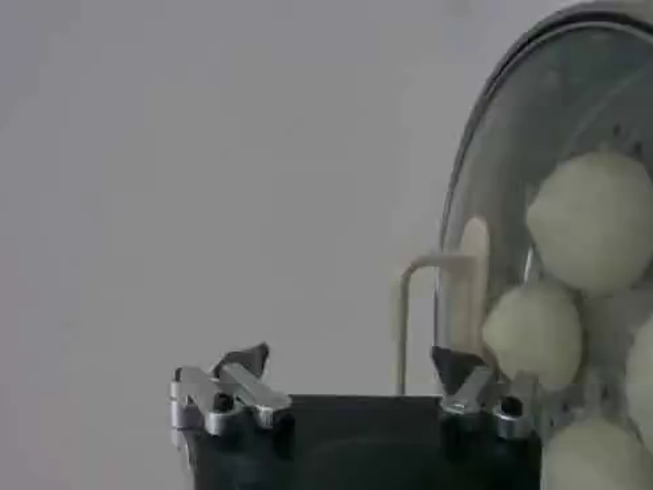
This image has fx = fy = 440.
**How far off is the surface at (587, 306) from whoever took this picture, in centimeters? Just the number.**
28.3

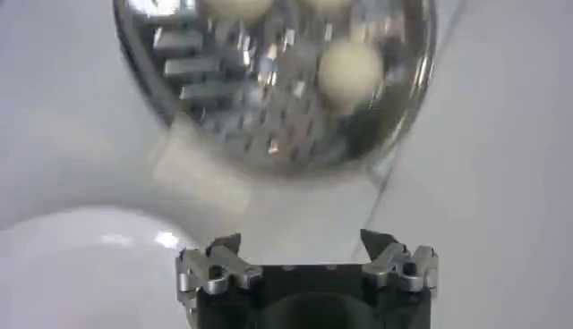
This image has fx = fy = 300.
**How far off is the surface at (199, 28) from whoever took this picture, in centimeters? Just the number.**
27.9

